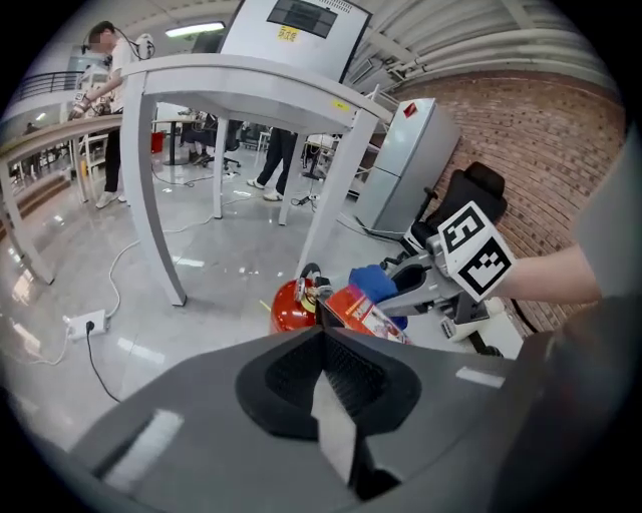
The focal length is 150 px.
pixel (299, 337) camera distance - 8.8 centimetres
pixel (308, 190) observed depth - 229.2 centimetres
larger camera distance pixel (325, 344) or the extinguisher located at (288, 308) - The extinguisher located at (288, 308)
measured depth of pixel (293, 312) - 22.4 centimetres
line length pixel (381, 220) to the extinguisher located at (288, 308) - 155.5 centimetres
